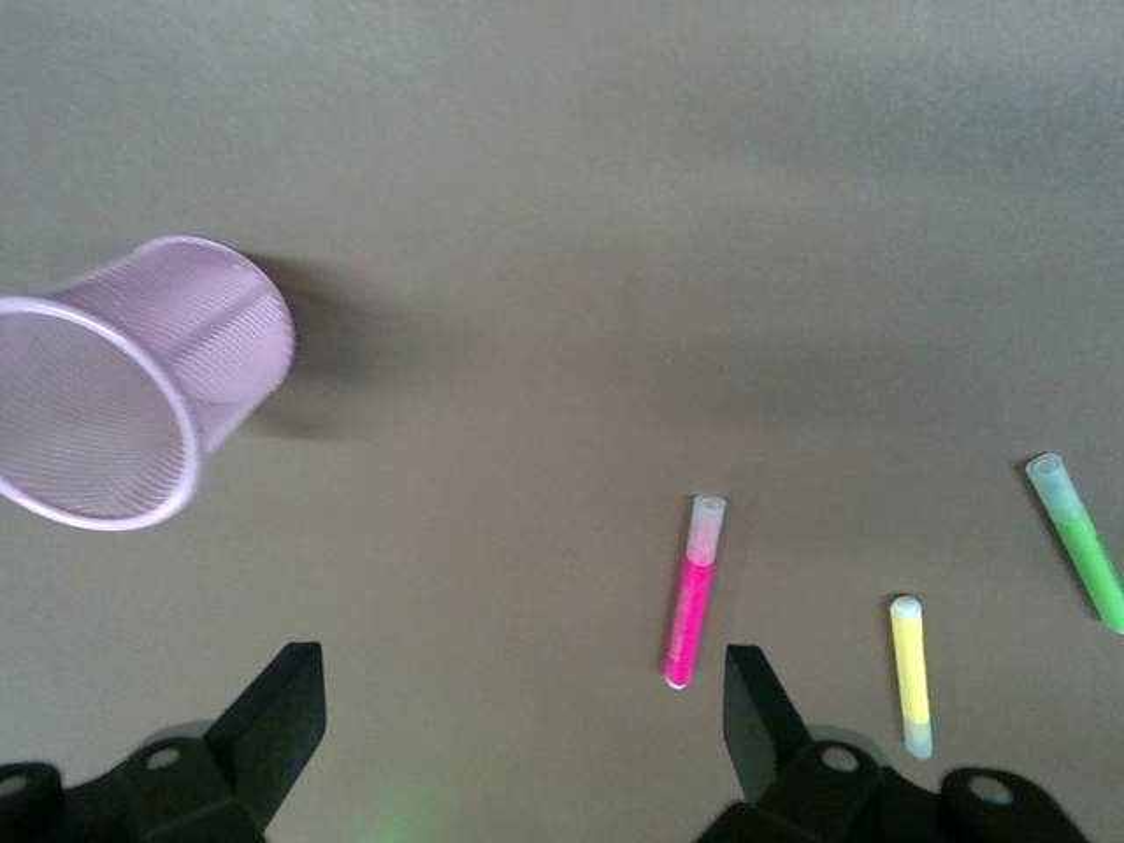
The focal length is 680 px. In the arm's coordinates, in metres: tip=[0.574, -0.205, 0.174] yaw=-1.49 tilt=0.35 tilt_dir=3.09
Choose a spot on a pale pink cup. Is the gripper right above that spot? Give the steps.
Pale pink cup: at (125, 376)
Spot straight below the gripper: (561, 402)
Error right in the picture ≈ -0.198 m
Error up in the picture ≈ 0.021 m
Picture right, in the arm's axes = (cos(yaw), sin(yaw)) = (cos(-1.49), sin(-1.49)) = (0.081, -0.997)
Picture up, in the arm's axes = (-sin(yaw), cos(yaw)) = (0.997, 0.081)
Move = error right × picture right + error up × picture up = -0.198 × (0.081, -0.997) + 0.021 × (0.997, 0.081) = (0.005, 0.199) m
Target = tip + move = (0.574, -0.205) + (0.005, 0.199) = (0.579, -0.006) m
Length of the move = √(0.005² + 0.199²) = 0.199 m
Lined up (within 0.02 m)? 0.199 ≥ 0.02, so no
